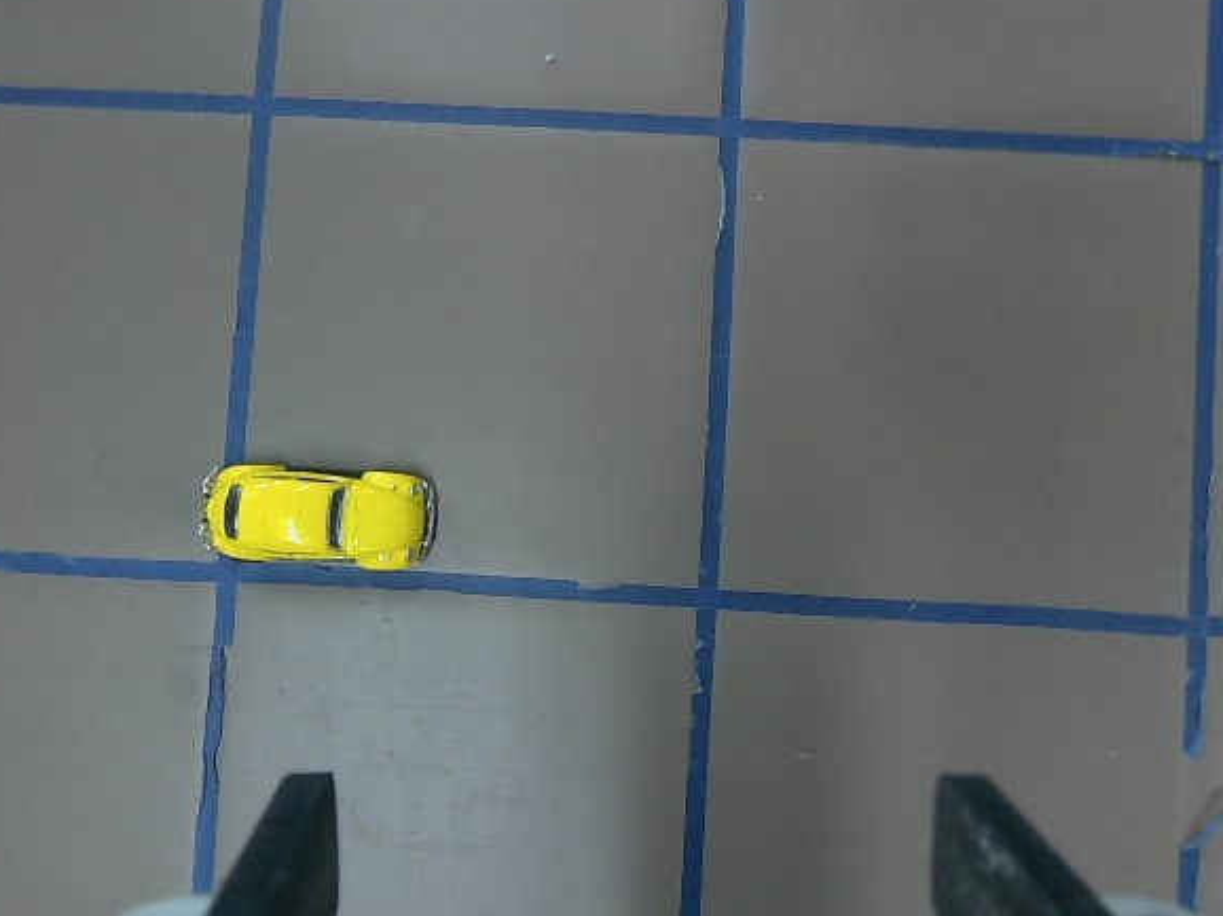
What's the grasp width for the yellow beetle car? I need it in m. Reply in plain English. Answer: The width of the yellow beetle car is 0.041 m.
